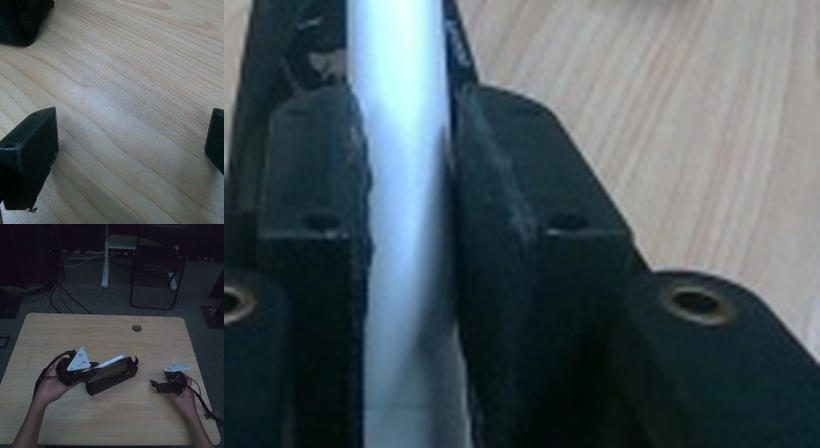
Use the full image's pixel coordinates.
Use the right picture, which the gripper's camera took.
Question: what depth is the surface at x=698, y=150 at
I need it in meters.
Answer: Roughly 0.323 meters from the viewpoint.

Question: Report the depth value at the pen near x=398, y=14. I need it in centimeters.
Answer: The depth is 11.3 centimeters.

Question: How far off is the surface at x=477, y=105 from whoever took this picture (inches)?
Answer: Maybe 4.0 inches.

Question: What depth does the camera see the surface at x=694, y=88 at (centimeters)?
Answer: The surface at x=694, y=88 sits about 33.5 centimeters away.

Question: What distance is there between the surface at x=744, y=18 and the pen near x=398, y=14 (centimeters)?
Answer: That's roughly 26.0 centimeters.

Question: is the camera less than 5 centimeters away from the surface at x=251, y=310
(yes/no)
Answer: No.

